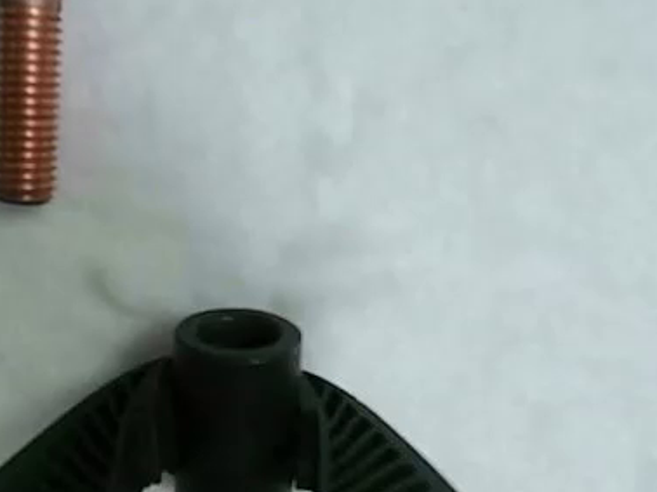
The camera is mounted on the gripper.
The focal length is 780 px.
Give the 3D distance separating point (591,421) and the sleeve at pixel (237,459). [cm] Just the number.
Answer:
5.9
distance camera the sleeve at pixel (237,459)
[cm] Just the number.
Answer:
11.6
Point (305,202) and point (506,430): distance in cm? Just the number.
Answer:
5.0
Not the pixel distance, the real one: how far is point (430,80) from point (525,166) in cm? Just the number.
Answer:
2.0
